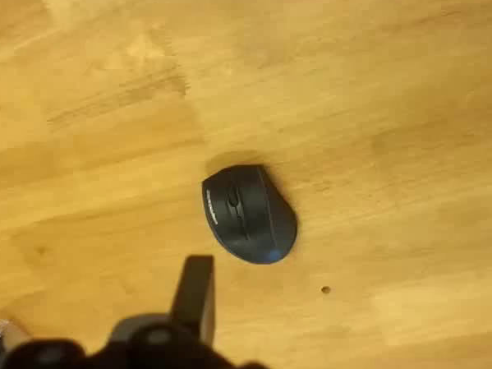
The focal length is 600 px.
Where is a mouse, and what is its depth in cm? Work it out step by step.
Location: (251, 218)
Endpoints: (219, 172), (279, 260)
Size in pixels = √((279 - 219)² + (260 - 172)²) = 107 px
Physical size ≈ 9.8 cm
Distance from the camera = focal length × physical size / size in pixels = 600 × 9.8 / 107 = 55.0 cm
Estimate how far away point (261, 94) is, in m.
0.485
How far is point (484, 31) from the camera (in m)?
0.440
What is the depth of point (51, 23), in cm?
47.6
